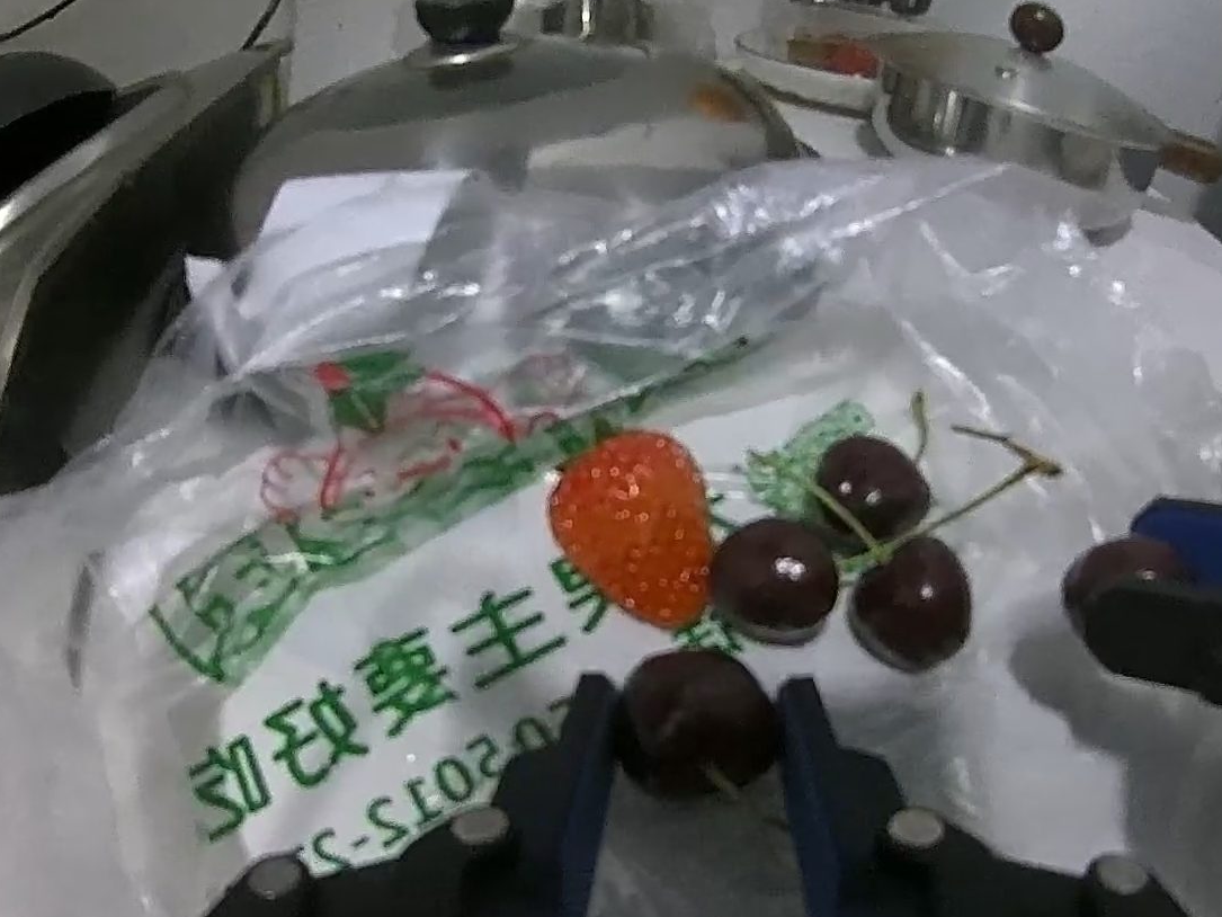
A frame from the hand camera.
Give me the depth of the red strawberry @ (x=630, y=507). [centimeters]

14 cm

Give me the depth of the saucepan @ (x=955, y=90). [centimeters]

24 cm

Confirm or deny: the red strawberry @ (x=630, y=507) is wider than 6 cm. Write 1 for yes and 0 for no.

0

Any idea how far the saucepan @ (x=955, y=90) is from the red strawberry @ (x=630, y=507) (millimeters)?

244 mm

